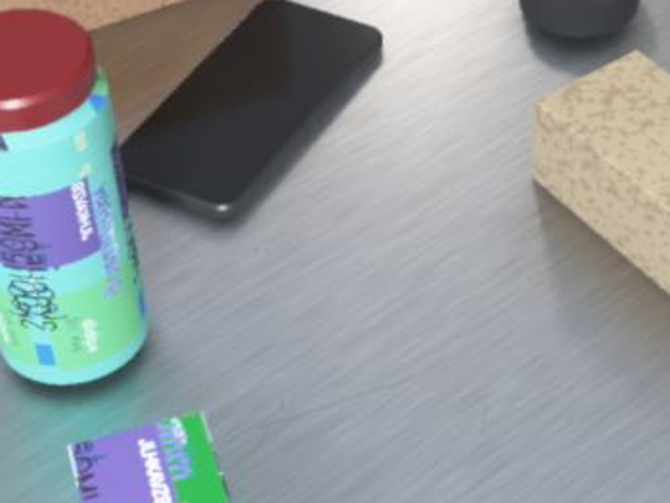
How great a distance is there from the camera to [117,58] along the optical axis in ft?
2.891

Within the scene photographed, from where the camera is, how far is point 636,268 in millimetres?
759

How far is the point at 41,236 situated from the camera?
2.173 ft

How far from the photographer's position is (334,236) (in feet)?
2.568

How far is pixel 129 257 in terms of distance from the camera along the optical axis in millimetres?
702

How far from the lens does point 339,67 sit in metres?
0.854

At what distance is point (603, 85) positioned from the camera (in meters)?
0.776

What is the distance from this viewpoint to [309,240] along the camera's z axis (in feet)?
2.565
